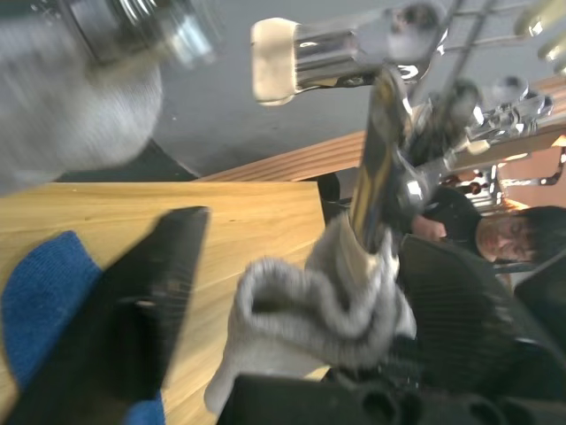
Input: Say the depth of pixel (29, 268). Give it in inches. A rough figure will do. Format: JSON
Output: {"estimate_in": 9}
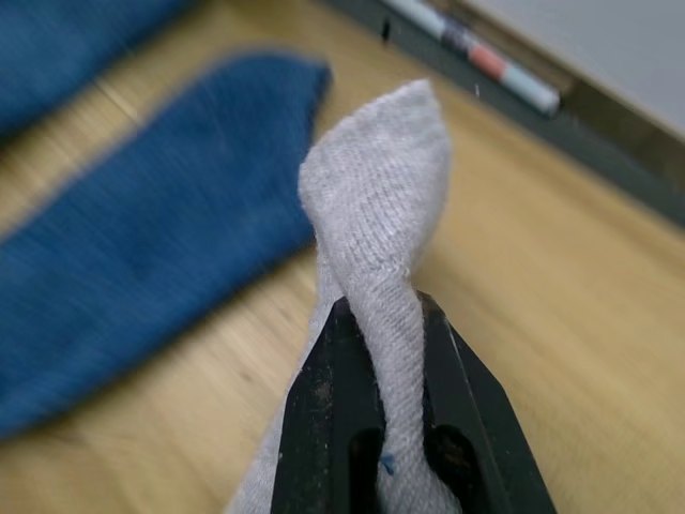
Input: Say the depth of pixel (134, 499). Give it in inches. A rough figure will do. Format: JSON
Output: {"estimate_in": 5}
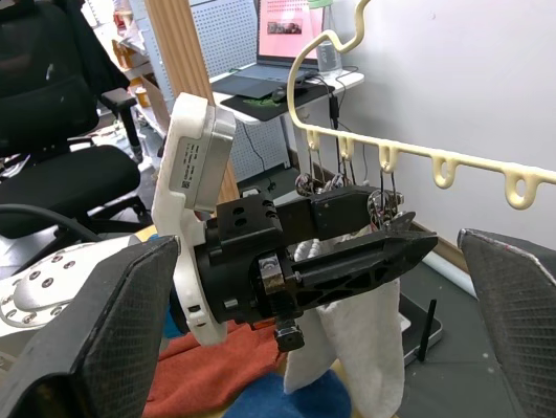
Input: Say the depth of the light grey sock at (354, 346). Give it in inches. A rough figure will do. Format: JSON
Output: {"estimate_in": 13}
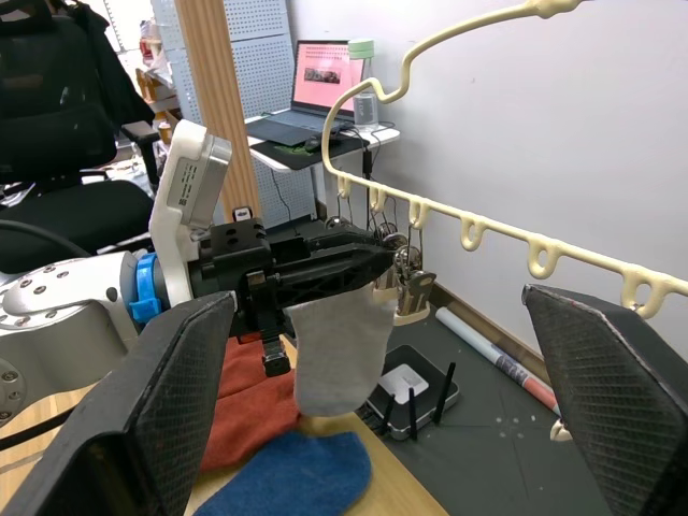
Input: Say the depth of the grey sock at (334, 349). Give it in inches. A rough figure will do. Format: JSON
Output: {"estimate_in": 12}
